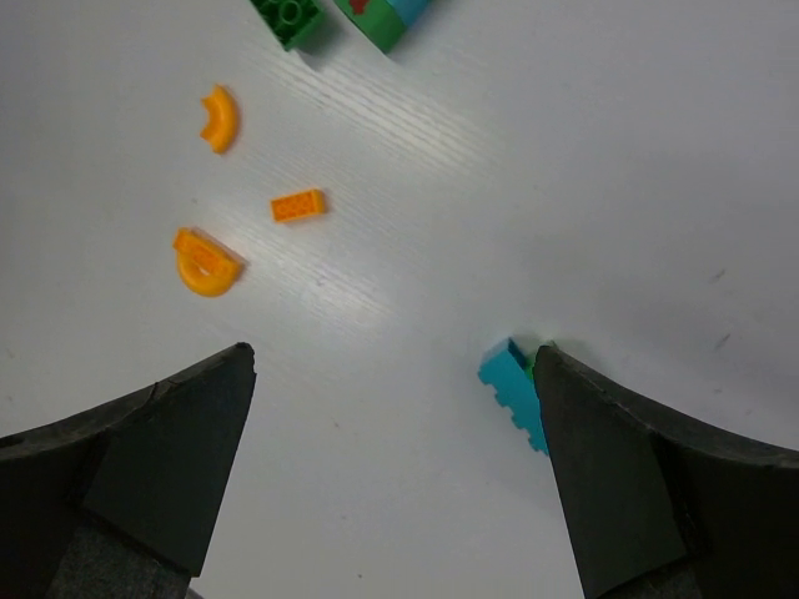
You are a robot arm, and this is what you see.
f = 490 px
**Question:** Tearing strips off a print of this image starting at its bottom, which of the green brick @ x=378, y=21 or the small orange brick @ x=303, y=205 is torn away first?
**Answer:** the small orange brick

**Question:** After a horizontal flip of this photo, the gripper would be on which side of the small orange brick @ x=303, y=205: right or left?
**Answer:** left

